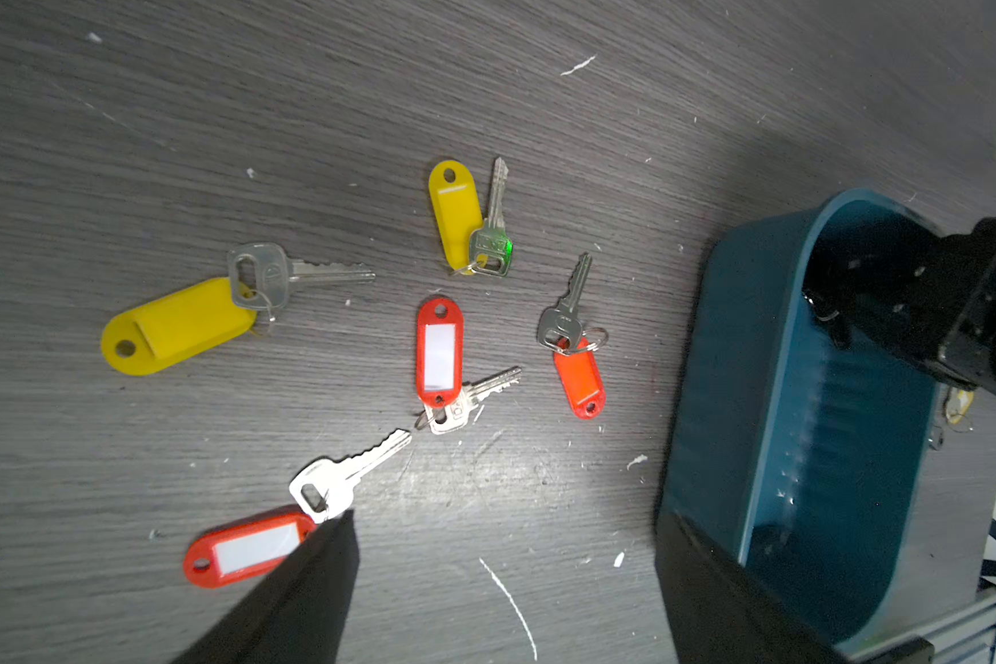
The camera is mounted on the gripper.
Input: vertical offset, wrist-cam image, gripper line to the yellow-tagged key at [160, 333]
Measure in millimetres. Format: JSON Positive means up.
Output: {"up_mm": 23}
Input: How far must the jaws travel forward to reach the level of the red-tagged key at [438, 316] in millimetres? Format: JSON
Output: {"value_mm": 103}
Input: Could you tell me the side and height adjustment to line the gripper up with the red-tagged key at [438, 316] in millimetres? Format: JSON Positive means right and up.
Output: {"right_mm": -28, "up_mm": 9}
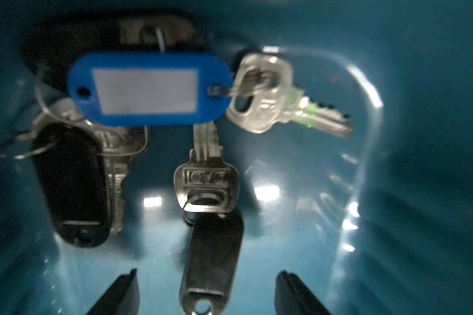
Input: vertical offset, wrist-cam image, gripper line to the blue-tagged key at [127, 89]
Measure in millimetres. Format: JSON Count up as positive.
Output: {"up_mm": 72}
Input: How far must the jaws travel forward to reach the level of the blue-tagged key at [127, 89] in millimetres? Format: JSON
Output: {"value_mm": 7}
